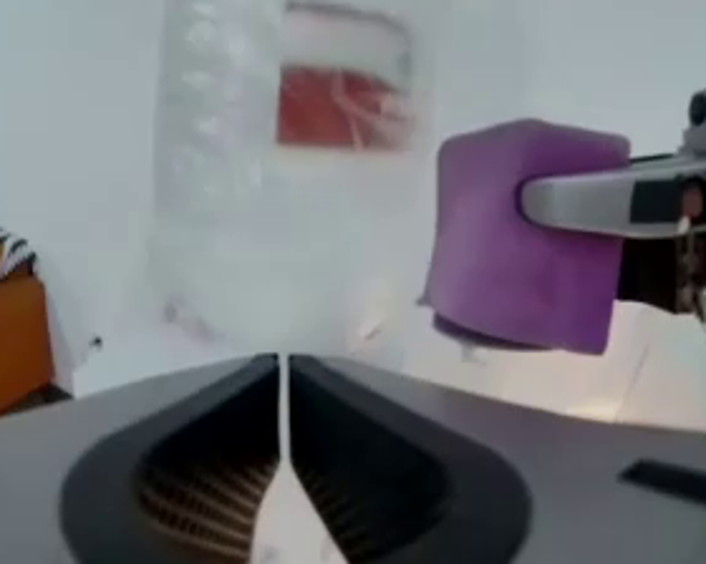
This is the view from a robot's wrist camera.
**Question:** Nearer to camera: the spot at (109, 172), or the spot at (480, 263)?
**Answer:** The closer one is the spot at (480, 263).

**Question:** Nearer to camera: the spot at (399, 174), or the spot at (374, 89)?
**Answer:** The closer one is the spot at (374, 89).

**Question:** Nearer to camera: the spot at (455, 122), or the spot at (432, 26)?
**Answer:** The closer one is the spot at (432, 26).

**Question:** i need the depth for the spot at (341, 242)
**Answer:** About 29.1 cm from the camera.

**Question:** Length of the straight line joining the spot at (455, 122) and the spot at (109, 172)?
**Answer:** Somewhere around 86.4 cm.

**Question:** Determine the distance from the spot at (341, 242) to the spot at (480, 263).
**Answer:** Roughly 11.3 cm in a straight line.

